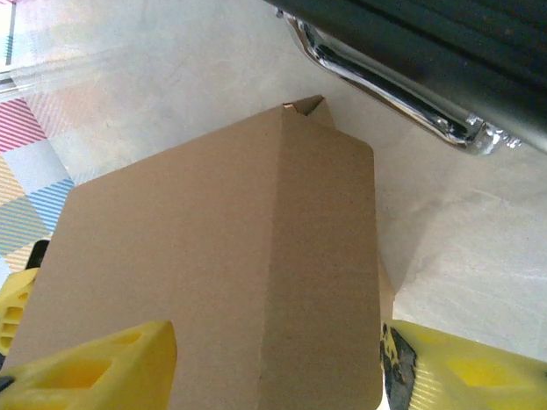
<question>which one is more distant the metal handle at 381,84 or the box at 284,260</question>
<answer>The metal handle</answer>
<question>The spot at 395,283 nearer to the lens than the spot at 389,25?</question>
<answer>No</answer>
<question>what is distance of the spot at 266,348 to the camera
Report lengths in centimeters.</question>
<answer>Approximately 11.6 cm</answer>
<question>Along the viewing direction, how far away is the spot at 368,118 (centimeters)?</question>
<answer>Approximately 18.2 cm</answer>
<question>Is the distance from the camera to the spot at 327,187 smaller than the distance from the camera to the spot at 183,46?</question>
<answer>Yes</answer>
<question>Report the depth value at the spot at 269,13. Report lengths in centimeters.</question>
<answer>Approximately 19.2 cm</answer>
